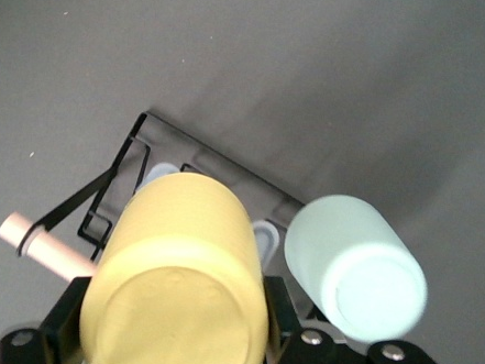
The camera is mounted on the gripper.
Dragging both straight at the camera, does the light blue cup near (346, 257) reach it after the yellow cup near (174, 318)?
yes
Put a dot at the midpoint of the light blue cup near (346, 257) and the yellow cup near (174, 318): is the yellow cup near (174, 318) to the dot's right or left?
left
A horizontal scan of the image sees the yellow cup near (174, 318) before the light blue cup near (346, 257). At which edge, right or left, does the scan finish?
right
